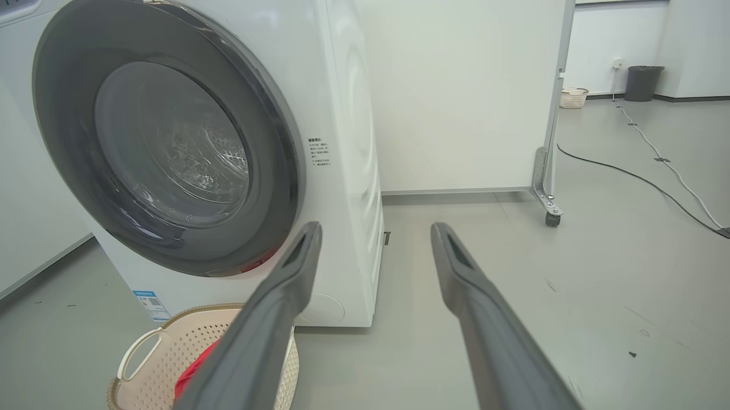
Prompt: Quick one: depth of the spot at x=325, y=218? Tell me briefly.
Response: Approximately 516 mm.

Prompt: Estimate depth: the spot at x=175, y=65. Tell me briefly.
Response: It's 374 mm away.

Prompt: Now find how far the spot at x=175, y=65 is from the spot at x=324, y=25. Tell me briefly.
Response: About 215 mm, straight-line.

Prompt: What's the range from the camera to the spot at x=650, y=108? Tell me briefly.
Response: The camera is 2076 mm from the spot at x=650, y=108.

Prompt: How far away from the viewer does the spot at x=324, y=25 sit? Tell me briefly.
Response: The camera is 380 mm from the spot at x=324, y=25.

Prompt: From the spot at x=262, y=253, how far is the spot at x=79, y=46? Tell me briefly.
Response: approx 393 mm

